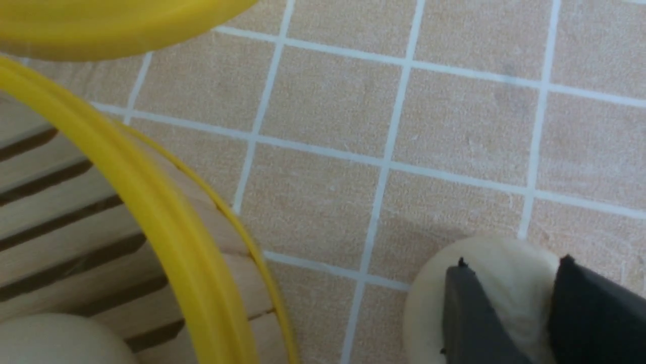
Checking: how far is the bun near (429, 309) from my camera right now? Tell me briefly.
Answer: Measured from the camera, the bun near (429, 309) is 5.2 in away.
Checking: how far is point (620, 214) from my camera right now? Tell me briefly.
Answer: Measured from the camera, point (620, 214) is 5.9 in away.
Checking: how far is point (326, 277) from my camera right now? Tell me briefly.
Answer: Measured from the camera, point (326, 277) is 6.0 in away.
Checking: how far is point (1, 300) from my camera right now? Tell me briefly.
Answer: Measured from the camera, point (1, 300) is 5.2 in away.
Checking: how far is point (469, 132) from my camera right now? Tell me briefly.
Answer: Measured from the camera, point (469, 132) is 6.3 in away.
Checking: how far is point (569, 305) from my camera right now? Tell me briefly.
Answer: Measured from the camera, point (569, 305) is 3.9 in away.
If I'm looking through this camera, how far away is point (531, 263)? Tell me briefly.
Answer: The estimated depth of point (531, 263) from the camera is 5.0 in.
